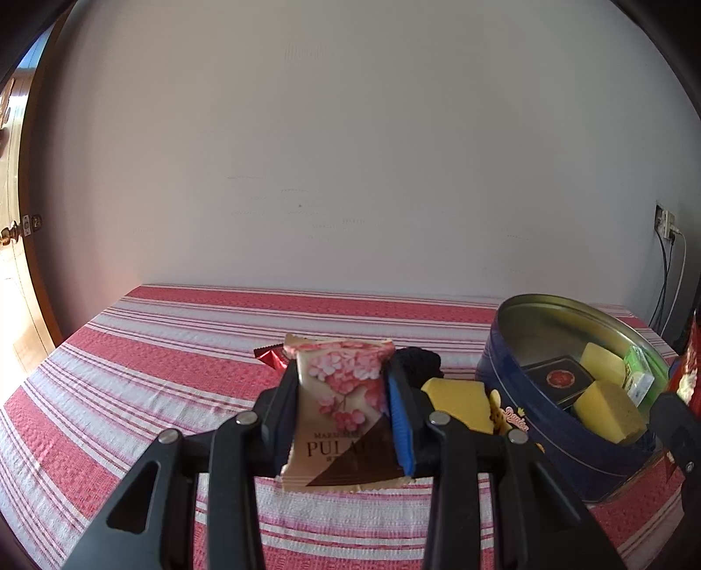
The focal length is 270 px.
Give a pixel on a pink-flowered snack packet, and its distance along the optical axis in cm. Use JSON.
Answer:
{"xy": [346, 407], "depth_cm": 9.8}

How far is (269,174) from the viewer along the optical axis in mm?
374

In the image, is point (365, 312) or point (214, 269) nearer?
point (365, 312)

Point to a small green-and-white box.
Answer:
[638, 372]

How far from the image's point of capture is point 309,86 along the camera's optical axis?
0.307 meters

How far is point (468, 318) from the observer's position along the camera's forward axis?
1.215 feet

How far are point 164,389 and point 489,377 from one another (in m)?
0.304

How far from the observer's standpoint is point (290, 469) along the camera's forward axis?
0.270 feet

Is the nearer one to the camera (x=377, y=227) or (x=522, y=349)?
(x=522, y=349)

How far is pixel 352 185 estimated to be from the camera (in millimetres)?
378

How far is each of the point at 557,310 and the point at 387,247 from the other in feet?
0.916

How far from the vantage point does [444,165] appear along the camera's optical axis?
0.352m

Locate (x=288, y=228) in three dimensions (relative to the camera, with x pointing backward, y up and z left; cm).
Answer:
(-41.1, 11.2, 8.8)

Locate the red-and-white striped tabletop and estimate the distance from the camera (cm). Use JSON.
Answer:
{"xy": [154, 365], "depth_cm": 24.7}

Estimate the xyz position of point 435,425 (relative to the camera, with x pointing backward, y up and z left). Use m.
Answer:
(-0.073, -0.039, -0.028)

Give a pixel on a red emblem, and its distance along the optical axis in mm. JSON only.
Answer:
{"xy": [557, 379], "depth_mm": 162}

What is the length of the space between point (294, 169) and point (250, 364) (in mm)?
284

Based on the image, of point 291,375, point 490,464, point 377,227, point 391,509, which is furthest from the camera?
point 377,227

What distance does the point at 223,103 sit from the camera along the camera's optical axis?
0.317m

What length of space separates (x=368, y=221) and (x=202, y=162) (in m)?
0.297

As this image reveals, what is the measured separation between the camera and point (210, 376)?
243 millimetres
